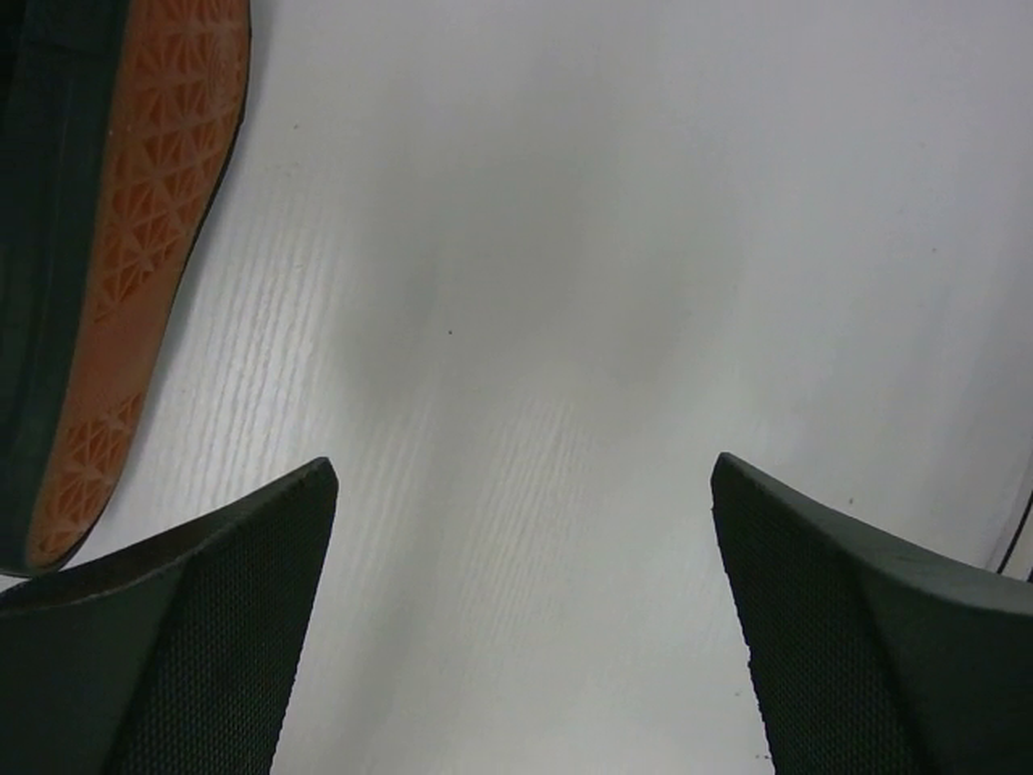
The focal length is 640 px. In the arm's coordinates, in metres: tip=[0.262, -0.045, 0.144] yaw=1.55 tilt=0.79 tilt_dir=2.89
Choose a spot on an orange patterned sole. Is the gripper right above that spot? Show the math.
Orange patterned sole: pixel (181, 81)
Spot straight below the gripper: (453, 398)
Offset right in the picture ≈ -0.087 m
Offset up in the picture ≈ 0.106 m
Picture right, in the arm's axes = (cos(yaw), sin(yaw)) = (cos(1.55), sin(1.55)) = (0.021, 1.000)
Picture up, in the arm's axes = (-sin(yaw), cos(yaw)) = (-1.000, 0.021)
Move = offset right · picture right + offset up · picture up = -0.087 · (0.021, 1.000) + 0.106 · (-1.000, 0.021) = (-0.108, -0.085) m
New position = tip + move = (0.262, -0.045) + (-0.108, -0.085) = (0.154, -0.130) m
Length of the move = √((-0.108)² + (-0.085)²) = 0.137 m
Lined up (within 0.02 m)? 0.137 ≥ 0.02, so no
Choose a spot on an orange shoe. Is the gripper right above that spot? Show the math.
Orange shoe: pixel (123, 92)
Spot straight below the gripper: (453, 398)
Offset right in the picture ≈ -0.095 m
Offset up in the picture ≈ 0.095 m
Picture right, in the arm's axes = (cos(yaw), sin(yaw)) = (cos(1.55), sin(1.55)) = (0.021, 1.000)
Picture up, in the arm's axes = (-sin(yaw), cos(yaw)) = (-1.000, 0.021)
Move = offset right · picture right + offset up · picture up = -0.095 · (0.021, 1.000) + 0.095 · (-1.000, 0.021) = (-0.097, -0.093) m
New position = tip + move = (0.262, -0.045) + (-0.097, -0.093) = (0.165, -0.138) m
Length of the move = √((-0.097)² + (-0.093)²) = 0.134 m
Lined up (within 0.02 m)? 0.134 ≥ 0.02, so no
